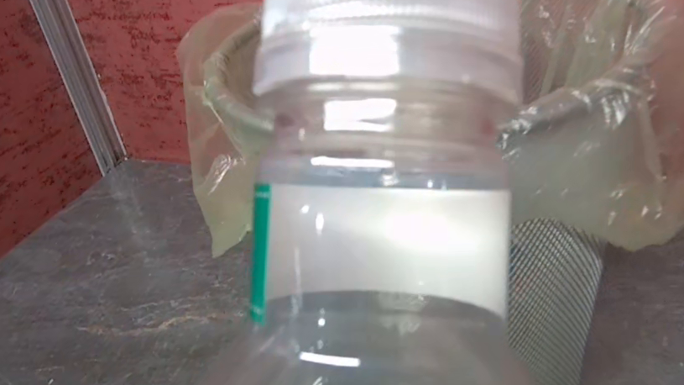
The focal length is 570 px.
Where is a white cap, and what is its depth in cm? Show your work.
Location: (381, 6)
Opposite edges: (261, 13), (518, 20)
Size in the image = √((518 − 261)² + (20 − 13)²) = 257 px
Physical size ≈ 3.6 cm
Depth = focal length × physical size ÷ size in the image = 570 × 3.6 ÷ 257 = 8.0 cm
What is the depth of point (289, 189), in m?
0.076
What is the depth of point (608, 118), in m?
0.239
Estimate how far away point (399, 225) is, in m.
0.074
